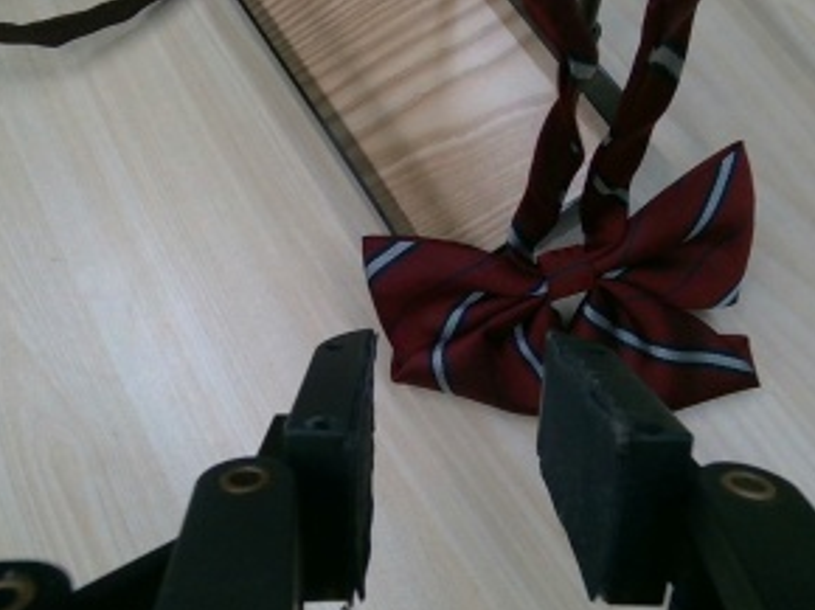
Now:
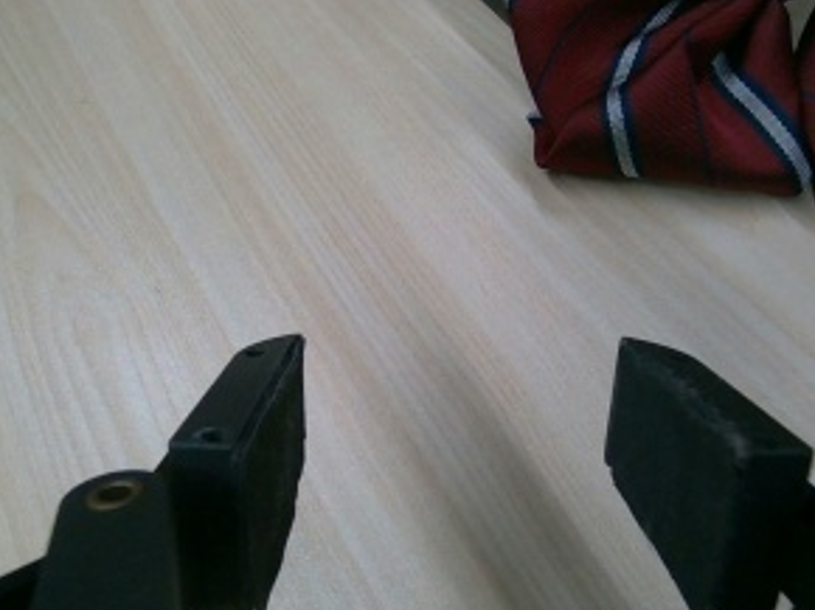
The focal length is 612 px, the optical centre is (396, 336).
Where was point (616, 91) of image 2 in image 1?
[442, 345]
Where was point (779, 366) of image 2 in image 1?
[532, 538]
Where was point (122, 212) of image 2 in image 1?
[86, 365]
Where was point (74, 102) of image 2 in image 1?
[46, 259]
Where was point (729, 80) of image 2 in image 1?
[521, 344]
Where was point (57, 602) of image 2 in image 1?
on the gripper
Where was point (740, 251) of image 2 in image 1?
[522, 451]
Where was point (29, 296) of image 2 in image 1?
[15, 427]
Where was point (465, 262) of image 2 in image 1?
hidden
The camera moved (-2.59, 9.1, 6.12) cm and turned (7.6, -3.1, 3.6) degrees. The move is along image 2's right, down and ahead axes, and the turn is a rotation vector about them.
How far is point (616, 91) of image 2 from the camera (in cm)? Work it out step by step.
In image 1: (442, 345)
Lens distortion: small
Without the rotation = (442, 345) rotated by (-7.6, 3.1, -3.6) degrees = (479, 423)
Disparity in y = 423 - 91 = 332 px
Pixels from centre = 423 - 336 = 87 px
Depth = (focal length * move down - pixels from centre * move ahead) / disparity = (612 * 9.1 - 87 * 6.12) / 332 = (5569.2 - 532.44) / 332 = 5036.76 / 332 = 15.2 cm
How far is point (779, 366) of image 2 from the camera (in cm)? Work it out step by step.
In image 1: (532, 538)
Lens distortion: small
Without the rotation = (532, 538) rotated by (-7.6, 3.1, -3.6) degrees = (592, 626)
Disparity in y = 626 - 366 = 260 px
Pixels from centre = 626 - 336 = 290 px
Depth = (focal length * move down - pixels from centre * move ahead) / disparity = (612 * 9.1 - 290 * 6.12) / 260 = (5569.2 - 1774.8) / 260 = 3794.4 / 260 = 14.6 cm
